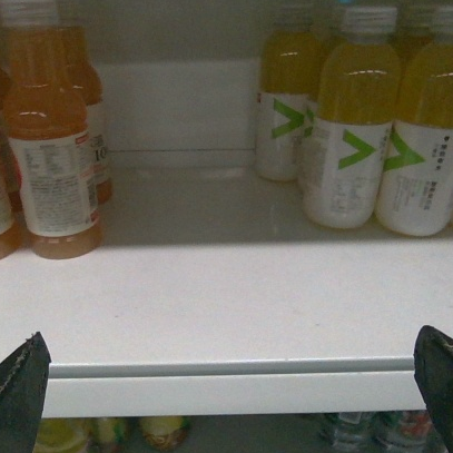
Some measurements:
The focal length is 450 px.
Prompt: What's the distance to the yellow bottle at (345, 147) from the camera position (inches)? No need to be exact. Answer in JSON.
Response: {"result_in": 15}

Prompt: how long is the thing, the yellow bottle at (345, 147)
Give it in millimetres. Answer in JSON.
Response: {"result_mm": 180}

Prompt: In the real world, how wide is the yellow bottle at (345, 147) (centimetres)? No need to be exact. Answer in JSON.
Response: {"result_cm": 6}

